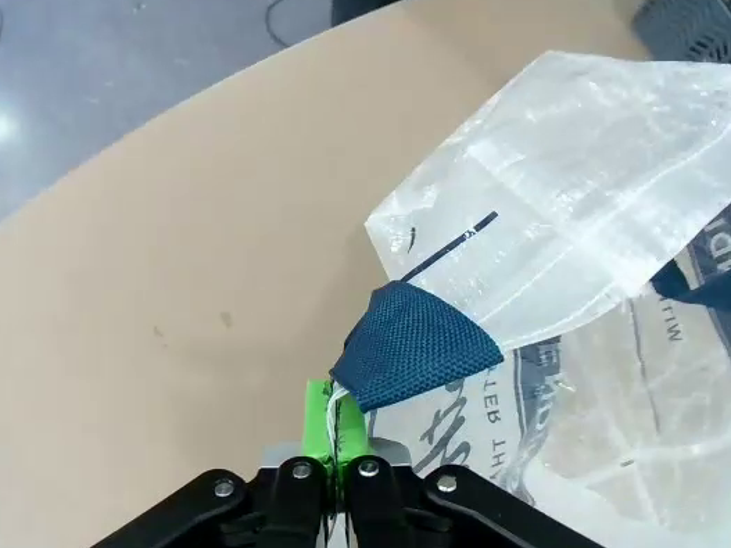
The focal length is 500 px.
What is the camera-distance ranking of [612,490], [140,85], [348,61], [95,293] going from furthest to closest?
[140,85], [348,61], [95,293], [612,490]

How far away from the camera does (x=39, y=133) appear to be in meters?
1.35

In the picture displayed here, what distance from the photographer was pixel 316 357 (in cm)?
38.3

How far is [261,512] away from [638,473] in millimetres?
342

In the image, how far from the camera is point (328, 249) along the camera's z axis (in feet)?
1.30

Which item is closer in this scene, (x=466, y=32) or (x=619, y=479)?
(x=619, y=479)

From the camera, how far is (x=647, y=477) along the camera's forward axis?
0.33 m

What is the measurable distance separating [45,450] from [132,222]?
0.715ft

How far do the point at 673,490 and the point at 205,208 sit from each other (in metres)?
0.45

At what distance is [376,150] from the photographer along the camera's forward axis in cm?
41.4

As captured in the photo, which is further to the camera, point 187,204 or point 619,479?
point 187,204

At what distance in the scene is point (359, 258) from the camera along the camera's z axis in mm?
397

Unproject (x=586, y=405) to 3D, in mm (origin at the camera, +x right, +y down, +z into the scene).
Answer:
(160, 93, 330)

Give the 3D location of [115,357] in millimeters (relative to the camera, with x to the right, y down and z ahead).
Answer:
(-206, 67, 376)

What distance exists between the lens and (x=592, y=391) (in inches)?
13.05

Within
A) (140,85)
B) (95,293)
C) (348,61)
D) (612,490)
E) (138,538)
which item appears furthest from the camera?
(140,85)

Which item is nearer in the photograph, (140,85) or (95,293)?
(95,293)

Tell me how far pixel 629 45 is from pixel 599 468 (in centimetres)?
42.1

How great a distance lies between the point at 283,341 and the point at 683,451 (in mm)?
335

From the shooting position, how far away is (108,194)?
398mm

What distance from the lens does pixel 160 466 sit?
0.36 meters

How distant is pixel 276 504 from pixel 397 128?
1.211 ft

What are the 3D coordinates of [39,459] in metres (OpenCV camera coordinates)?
(-0.288, 0.163, 0.357)
